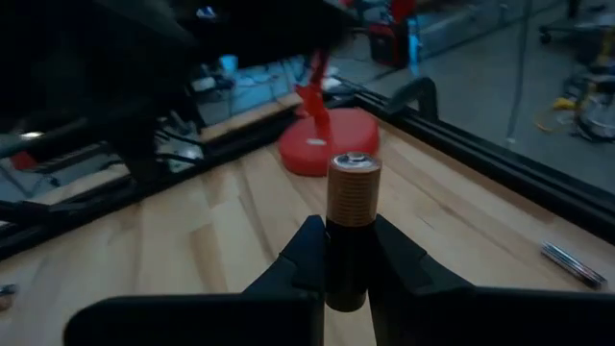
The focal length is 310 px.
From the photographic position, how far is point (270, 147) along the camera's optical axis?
0.516 meters

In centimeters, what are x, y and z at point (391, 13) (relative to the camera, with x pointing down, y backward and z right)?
(-149.2, -289.2, 75.8)

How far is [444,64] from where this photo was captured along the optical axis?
2747mm

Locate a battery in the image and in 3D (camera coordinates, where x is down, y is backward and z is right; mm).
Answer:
(353, 221), at (13, -84, 12)

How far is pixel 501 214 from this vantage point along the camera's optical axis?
293mm

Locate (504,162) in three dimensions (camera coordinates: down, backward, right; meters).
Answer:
(-0.012, -0.323, 0.201)

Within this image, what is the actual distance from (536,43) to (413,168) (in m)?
3.057

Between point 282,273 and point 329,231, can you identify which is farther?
point 329,231

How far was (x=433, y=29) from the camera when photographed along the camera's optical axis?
3.064 metres

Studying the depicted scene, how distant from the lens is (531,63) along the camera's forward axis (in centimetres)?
234.5

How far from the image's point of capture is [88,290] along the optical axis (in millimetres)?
347

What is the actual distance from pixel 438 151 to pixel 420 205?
4.00 inches

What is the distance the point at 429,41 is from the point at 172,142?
315.3 cm

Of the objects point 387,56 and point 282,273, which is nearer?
point 282,273

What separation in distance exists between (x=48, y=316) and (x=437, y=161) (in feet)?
1.534

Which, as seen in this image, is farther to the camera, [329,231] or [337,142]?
[337,142]

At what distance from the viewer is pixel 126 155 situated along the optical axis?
1.483 ft

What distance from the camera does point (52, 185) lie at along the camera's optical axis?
232.2cm
